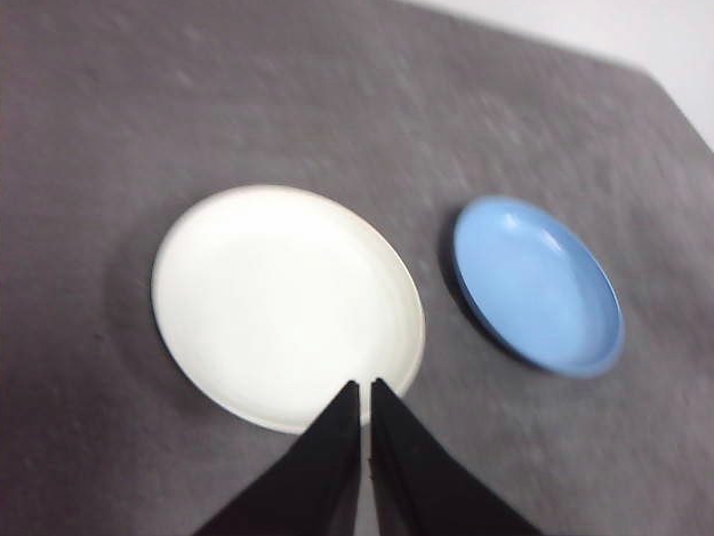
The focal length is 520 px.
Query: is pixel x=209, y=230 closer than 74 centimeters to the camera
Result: Yes
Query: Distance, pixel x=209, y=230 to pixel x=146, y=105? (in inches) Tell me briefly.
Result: A string stretched from pixel x=209, y=230 to pixel x=146, y=105 would measure 5.4 inches.
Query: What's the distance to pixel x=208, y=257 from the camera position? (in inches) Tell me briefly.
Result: From the lens, pixel x=208, y=257 is about 15.2 inches away.
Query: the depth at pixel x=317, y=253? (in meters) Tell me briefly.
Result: In camera coordinates, pixel x=317, y=253 has a depth of 0.434 meters.
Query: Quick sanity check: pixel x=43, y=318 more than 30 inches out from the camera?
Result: No
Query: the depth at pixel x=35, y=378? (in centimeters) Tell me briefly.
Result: Relative to the camera, pixel x=35, y=378 sits at a depth of 29.9 centimeters.
